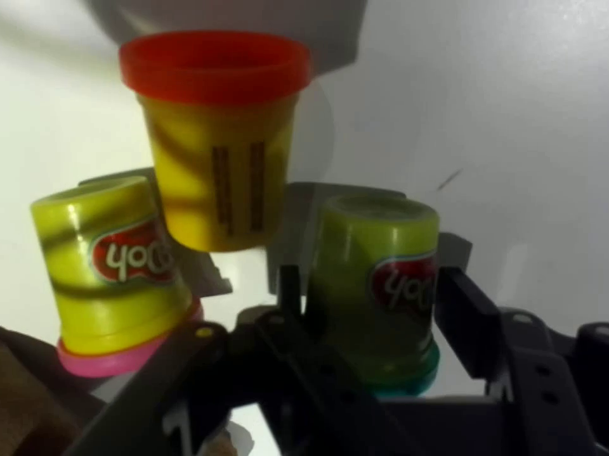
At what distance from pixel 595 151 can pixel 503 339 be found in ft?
0.27

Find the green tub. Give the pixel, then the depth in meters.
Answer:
(375,301), 0.138 meters

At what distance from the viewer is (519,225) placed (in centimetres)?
17.1

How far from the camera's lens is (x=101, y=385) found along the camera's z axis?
0.706 feet

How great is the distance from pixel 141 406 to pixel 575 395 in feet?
0.27

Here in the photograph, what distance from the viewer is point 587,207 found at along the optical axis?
0.550 feet

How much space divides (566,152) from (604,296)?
0.06 m

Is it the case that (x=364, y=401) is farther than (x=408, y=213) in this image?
No

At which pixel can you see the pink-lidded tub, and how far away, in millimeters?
(115, 276), 134 millimeters

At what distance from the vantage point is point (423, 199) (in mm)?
169

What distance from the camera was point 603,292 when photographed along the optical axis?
183 millimetres

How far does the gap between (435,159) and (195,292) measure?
0.11 metres

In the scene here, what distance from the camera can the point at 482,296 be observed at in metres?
0.14

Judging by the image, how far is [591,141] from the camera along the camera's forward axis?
0.517 feet

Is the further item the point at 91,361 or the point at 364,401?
the point at 91,361

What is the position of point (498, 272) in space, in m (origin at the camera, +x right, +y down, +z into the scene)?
(0.074, 0.017, 0.180)

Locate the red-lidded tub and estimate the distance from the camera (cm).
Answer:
[219, 149], 11.9 cm

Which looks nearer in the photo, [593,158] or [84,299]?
[84,299]

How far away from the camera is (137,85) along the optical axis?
4.54 inches

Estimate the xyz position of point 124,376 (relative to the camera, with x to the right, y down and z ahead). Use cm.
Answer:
(-8.4, 6.9, 21.2)
